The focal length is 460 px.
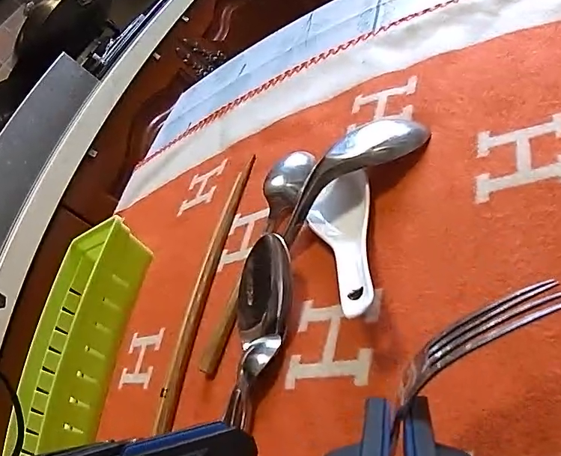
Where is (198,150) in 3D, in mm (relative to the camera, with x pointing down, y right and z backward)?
(-75, -82, -441)

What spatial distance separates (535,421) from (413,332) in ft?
0.204

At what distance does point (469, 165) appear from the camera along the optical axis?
199mm

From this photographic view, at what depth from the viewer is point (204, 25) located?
0.873 meters

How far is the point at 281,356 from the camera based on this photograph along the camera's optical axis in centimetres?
21.4

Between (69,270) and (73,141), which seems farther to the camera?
(73,141)

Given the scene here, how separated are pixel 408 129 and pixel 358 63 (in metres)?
0.125

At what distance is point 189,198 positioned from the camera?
1.279ft

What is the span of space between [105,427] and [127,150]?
0.475m

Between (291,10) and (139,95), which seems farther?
(291,10)

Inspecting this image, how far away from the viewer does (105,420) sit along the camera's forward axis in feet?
1.011

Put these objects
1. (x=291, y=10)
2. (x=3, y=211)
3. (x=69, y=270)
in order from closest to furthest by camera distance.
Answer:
(x=69, y=270)
(x=3, y=211)
(x=291, y=10)

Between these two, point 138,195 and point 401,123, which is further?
point 138,195

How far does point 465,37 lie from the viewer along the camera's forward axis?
26.1 cm

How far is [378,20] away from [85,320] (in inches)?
13.14

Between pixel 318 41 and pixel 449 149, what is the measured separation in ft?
0.812

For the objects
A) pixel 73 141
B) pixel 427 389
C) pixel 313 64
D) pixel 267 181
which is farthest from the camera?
pixel 73 141

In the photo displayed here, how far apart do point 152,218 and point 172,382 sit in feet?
0.671

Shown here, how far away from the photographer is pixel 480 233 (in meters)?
0.175

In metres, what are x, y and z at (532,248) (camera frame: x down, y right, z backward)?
(0.006, 0.094, -0.154)

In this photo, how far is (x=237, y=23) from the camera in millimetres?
957

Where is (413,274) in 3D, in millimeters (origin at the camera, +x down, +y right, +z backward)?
(19, 56, -187)

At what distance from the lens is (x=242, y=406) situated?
208mm
